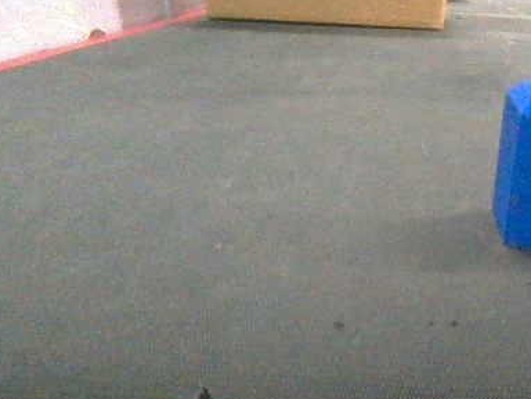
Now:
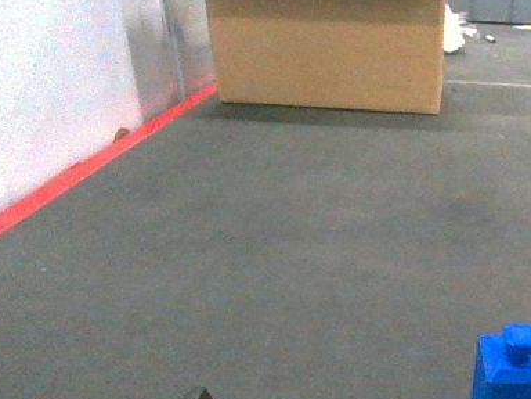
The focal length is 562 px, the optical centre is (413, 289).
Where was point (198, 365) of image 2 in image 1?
[157, 172]
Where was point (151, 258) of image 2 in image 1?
[115, 104]
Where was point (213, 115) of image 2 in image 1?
[200, 26]
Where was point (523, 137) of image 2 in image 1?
out of view
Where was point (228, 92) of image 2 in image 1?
[216, 7]
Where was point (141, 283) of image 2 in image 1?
[100, 119]
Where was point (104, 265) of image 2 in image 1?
[59, 107]
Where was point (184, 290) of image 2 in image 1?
[150, 123]
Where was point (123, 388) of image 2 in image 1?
[62, 187]
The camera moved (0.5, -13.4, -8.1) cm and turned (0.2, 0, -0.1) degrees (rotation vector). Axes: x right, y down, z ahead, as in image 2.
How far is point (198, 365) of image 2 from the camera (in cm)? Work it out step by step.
In image 1: (157, 172)
Lens distortion: small
With the camera's turn undone = (157, 172) rotated by (-0.2, 0, 0.1) degrees = (157, 174)
Disparity in y = 174 - 365 = -191 px
Pixels from centre = 174 - 289 = -115 px
Depth = (focal length * move down - pixels from centre * move ahead) / disparity = (562 * (-13.4) - (-115) * (-8.1)) / (-191) = (-7530.8 - 931.5) / (-191) = -8462.3 / (-191) = 44.3 cm
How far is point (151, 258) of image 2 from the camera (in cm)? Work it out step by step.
In image 1: (115, 104)
Lens distortion: small
With the camera's turn undone = (115, 104) rotated by (-0.2, 0, 0.1) degrees = (116, 106)
Disparity in y = 106 - 258 = -152 px
Pixels from centre = 106 - 289 = -183 px
Depth = (focal length * move down - pixels from centre * move ahead) / disparity = (562 * (-13.4) - (-183) * (-8.1)) / (-152) = (-7530.8 - 1482.3) / (-152) = -9013.1 / (-152) = 59.3 cm
